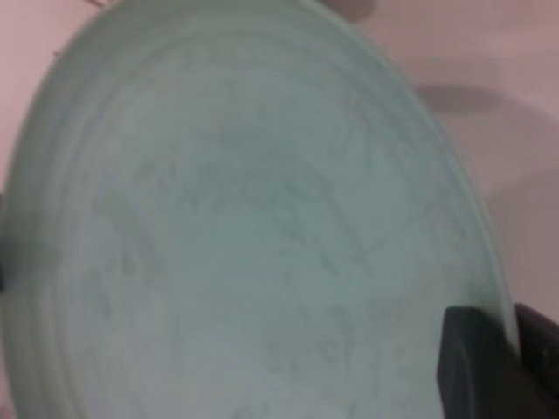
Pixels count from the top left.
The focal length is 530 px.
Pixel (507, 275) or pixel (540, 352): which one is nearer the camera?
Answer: Pixel (540, 352)
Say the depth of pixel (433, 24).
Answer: Approx. 0.268 m
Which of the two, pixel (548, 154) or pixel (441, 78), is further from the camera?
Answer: Pixel (441, 78)
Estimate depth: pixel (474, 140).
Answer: Approx. 0.249 m
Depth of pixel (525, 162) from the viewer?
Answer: Approx. 0.233 m
